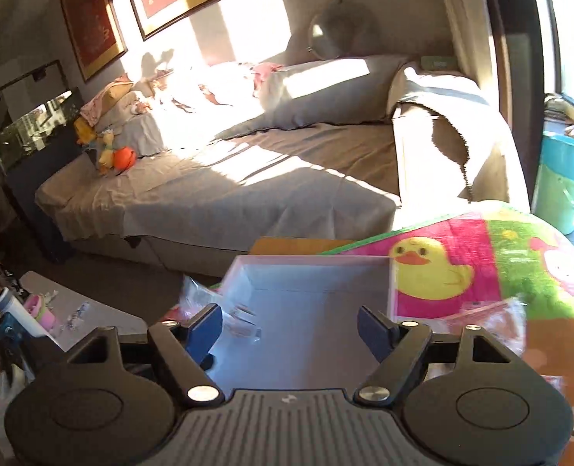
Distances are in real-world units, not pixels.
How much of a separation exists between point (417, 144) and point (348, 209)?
0.794 ft

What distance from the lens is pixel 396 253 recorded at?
398 millimetres

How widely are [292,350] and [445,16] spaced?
130.0cm

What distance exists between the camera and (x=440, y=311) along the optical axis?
0.995 ft

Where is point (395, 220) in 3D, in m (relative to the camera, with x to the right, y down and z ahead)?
(0.265, -0.031, 0.674)

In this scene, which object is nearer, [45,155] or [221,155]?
[221,155]

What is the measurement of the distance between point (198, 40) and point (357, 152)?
1.246 m

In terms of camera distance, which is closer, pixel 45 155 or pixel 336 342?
pixel 336 342

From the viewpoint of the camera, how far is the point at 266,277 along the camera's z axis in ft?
1.244

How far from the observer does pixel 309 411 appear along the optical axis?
5.0 cm

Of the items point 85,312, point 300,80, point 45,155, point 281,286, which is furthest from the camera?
point 45,155

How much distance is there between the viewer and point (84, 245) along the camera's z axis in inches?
64.89

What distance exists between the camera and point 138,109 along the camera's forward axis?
1.621m

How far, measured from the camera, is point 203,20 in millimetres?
1275

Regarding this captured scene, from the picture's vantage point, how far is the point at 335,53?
108.9 cm

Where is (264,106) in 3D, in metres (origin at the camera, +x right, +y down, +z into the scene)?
(-0.103, -0.589, 1.260)

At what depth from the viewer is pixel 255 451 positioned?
39 millimetres

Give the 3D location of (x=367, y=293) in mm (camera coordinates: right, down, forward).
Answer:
(99, 74, 341)

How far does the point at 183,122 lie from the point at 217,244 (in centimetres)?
88.2

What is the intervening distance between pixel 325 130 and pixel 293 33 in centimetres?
60.8

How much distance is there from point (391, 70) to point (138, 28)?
5.332 ft

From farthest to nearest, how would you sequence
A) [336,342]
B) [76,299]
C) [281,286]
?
[76,299] > [281,286] > [336,342]

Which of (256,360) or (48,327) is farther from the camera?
(48,327)
